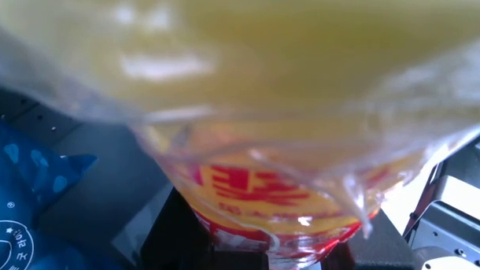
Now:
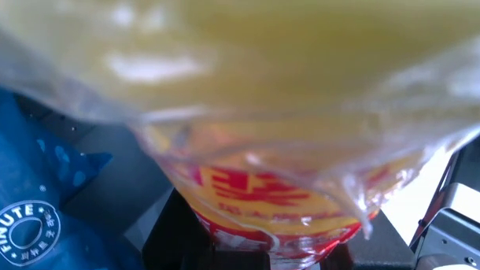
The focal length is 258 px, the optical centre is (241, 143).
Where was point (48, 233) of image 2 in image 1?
[19, 255]
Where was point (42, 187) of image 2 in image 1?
[10, 204]
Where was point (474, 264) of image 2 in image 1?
[464, 255]
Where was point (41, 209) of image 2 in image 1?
[9, 229]
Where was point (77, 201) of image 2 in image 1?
[59, 207]
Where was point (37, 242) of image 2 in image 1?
[6, 267]
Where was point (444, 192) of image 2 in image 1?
[434, 185]
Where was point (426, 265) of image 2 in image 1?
[418, 259]
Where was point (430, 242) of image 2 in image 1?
[421, 234]
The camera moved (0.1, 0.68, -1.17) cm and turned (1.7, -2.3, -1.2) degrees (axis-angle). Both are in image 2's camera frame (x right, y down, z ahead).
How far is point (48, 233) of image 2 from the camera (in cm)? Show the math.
Same point in image 1: (19, 255)
Lens distortion: small
Without the rotation = (19, 255) rotated by (-1.7, 2.3, 1.2) degrees = (31, 256)
Shift in y = 256 − 233 = 23 px
Pixels from centre = 256 − 143 = 113 px
Depth = (focal length × move down − pixels from centre × move ahead) / shift = (258 × 0.68 − 113 × (-1.17)) / 23 = (175.44 − (-132.21)) / 23 = 307.65 / 23 = 13.4 cm
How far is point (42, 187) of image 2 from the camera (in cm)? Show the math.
Same point in image 1: (10, 204)
Lens distortion: small
Without the rotation = (10, 204) rotated by (-1.7, 2.3, 1.2) degrees = (25, 205)
Shift in y = 205 − 187 = 18 px
Pixels from centre = 205 − 143 = 62 px
Depth = (focal length × move down − pixels from centre × move ahead) / shift = (258 × 0.68 − 62 × (-1.17)) / 18 = (175.44 − (-72.54)) / 18 = 247.98 / 18 = 13.8 cm
